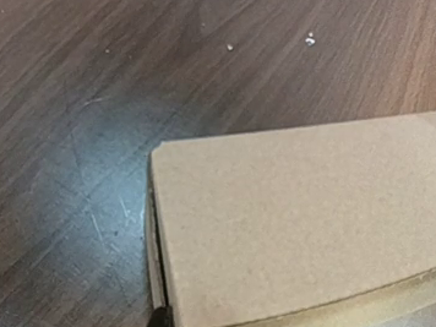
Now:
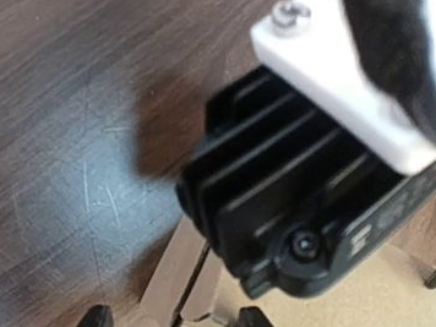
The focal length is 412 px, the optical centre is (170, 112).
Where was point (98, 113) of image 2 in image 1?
[78, 87]
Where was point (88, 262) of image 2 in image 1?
[94, 243]
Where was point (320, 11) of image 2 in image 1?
moved
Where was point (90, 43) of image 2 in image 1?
[59, 23]
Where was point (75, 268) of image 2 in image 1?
[81, 252]
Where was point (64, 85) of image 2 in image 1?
[39, 67]
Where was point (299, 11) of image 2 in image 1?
moved
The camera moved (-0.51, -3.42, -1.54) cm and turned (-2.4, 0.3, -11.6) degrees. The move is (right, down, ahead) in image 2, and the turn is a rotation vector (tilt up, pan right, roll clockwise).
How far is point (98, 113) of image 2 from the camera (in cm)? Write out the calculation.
Match in image 1: (78, 87)
Lens distortion: small
Corrected for the turn = (78, 87) rotated by (2.4, -0.3, 11.6) degrees = (84, 51)
Parallax in y = 51 − 113 = -62 px
Pixels from centre = 51 − 112 = -61 px
Depth = (focal length × move down − pixels from centre × move ahead) / parallax = (412 × (-3.42) − (-61) × (-1.54)) / (-62) = (-1409.04 − 93.94) / (-62) = -1502.98 / (-62) = 24.2 cm
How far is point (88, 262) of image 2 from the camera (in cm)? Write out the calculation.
Match in image 1: (94, 243)
Lens distortion: too large to triangulate
Estimated depth ≈ 21.1 cm
